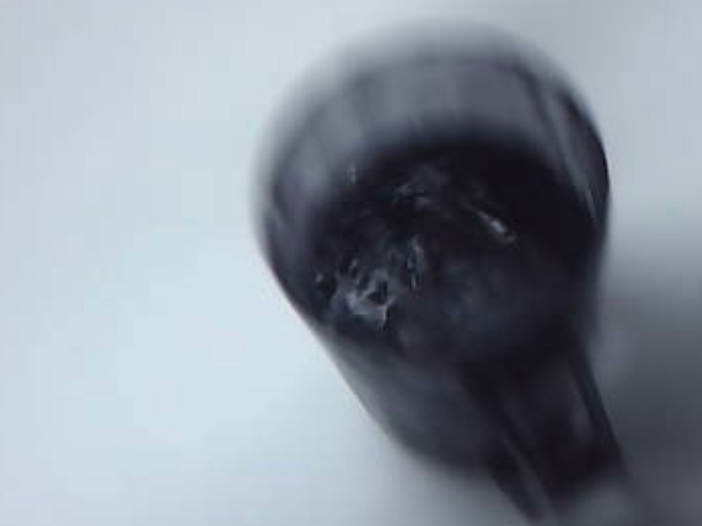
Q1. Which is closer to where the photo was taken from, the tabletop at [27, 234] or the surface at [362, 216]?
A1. The surface at [362, 216]

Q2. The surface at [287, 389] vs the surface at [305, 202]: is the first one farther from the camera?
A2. Yes

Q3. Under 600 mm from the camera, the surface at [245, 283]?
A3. Yes

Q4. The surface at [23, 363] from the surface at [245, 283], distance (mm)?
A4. 78 mm

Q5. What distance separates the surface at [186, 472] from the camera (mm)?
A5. 284 mm

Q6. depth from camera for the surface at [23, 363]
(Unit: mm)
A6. 312 mm

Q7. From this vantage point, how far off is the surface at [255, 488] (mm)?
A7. 277 mm

